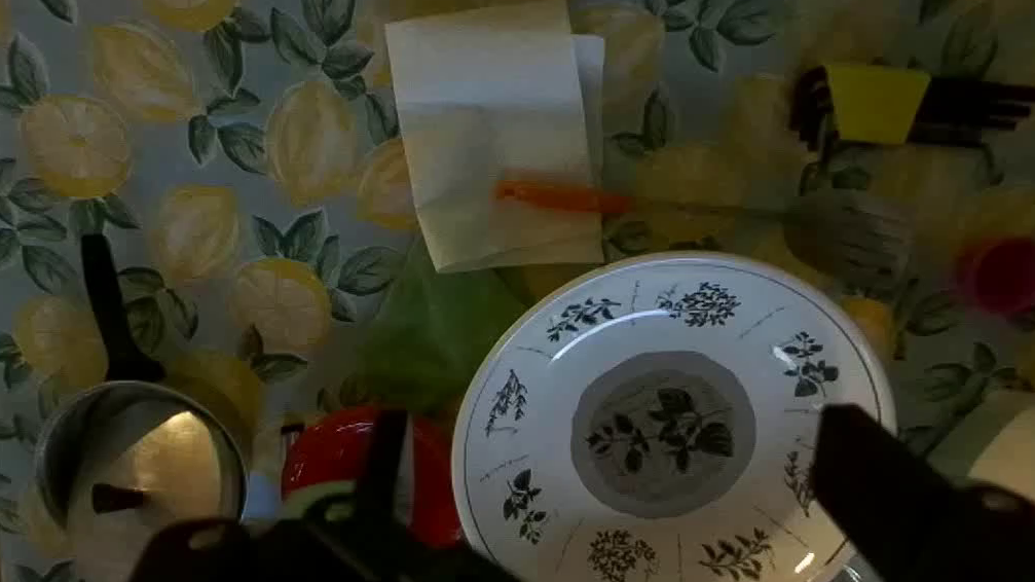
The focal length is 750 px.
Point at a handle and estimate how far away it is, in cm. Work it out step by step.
Position in the image: (131, 365)
Opposite edges: (81, 250), (137, 379)
Span in pixels = √((137 - 81)² + (379 - 250)²) = 141 px
Physical span ≈ 10.3 cm
Depth = focal length × physical span / span in pixels = 750 × 10.3 / 141 = 54.8 cm
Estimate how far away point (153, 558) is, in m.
0.104
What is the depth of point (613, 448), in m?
0.624
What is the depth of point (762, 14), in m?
0.524
